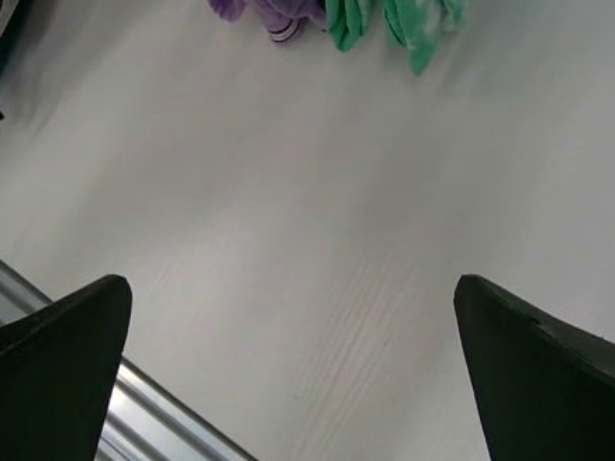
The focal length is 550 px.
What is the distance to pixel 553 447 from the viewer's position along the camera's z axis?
0.095 meters

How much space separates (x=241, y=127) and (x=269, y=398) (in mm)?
231

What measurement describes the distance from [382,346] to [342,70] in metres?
0.229

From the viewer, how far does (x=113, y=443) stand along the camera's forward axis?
0.475m

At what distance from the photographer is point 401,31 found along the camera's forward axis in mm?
369

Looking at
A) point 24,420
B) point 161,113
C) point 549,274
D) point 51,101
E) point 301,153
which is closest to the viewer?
point 24,420

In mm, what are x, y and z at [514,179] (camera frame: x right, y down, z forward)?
(154, -38, 409)

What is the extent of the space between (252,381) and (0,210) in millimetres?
323

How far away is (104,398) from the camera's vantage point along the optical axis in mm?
132

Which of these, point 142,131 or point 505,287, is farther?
point 142,131

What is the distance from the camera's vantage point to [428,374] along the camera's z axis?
0.407m

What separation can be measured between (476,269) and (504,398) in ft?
0.993

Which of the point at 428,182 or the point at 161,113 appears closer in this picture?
the point at 428,182

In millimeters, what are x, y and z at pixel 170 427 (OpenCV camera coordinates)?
(-113, 164, 461)

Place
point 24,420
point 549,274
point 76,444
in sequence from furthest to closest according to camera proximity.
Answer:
1. point 549,274
2. point 76,444
3. point 24,420

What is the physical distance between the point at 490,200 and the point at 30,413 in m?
0.371

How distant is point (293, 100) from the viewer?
0.475 metres

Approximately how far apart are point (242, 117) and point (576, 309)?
308 mm

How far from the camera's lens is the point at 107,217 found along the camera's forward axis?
0.515 metres

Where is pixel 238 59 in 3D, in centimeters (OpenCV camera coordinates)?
(-6.3, -15.7, 49.9)

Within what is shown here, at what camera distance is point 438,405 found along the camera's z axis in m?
0.402

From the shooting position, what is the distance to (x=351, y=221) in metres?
0.443

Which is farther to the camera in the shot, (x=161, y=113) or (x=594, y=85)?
(x=161, y=113)
